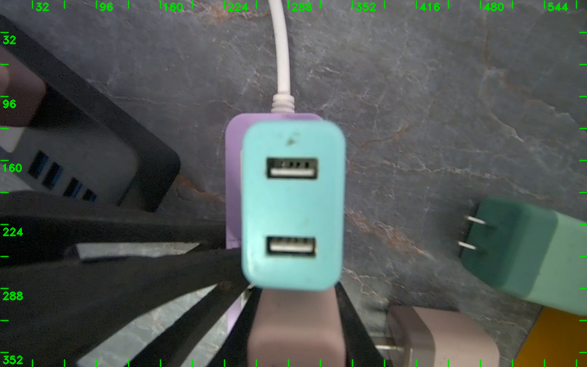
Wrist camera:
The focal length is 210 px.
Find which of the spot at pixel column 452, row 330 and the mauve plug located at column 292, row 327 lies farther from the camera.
spot at pixel column 452, row 330
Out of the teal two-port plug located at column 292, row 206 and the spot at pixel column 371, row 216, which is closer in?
teal two-port plug located at column 292, row 206
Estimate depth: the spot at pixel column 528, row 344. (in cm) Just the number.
12.0
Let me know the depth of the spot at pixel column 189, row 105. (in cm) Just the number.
12.8
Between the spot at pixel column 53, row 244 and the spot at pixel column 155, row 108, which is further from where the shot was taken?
spot at pixel column 155, row 108
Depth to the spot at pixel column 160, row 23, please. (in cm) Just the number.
12.7
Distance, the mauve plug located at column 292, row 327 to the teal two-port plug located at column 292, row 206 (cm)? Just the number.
3.1
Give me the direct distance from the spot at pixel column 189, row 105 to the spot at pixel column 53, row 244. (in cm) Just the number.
8.8
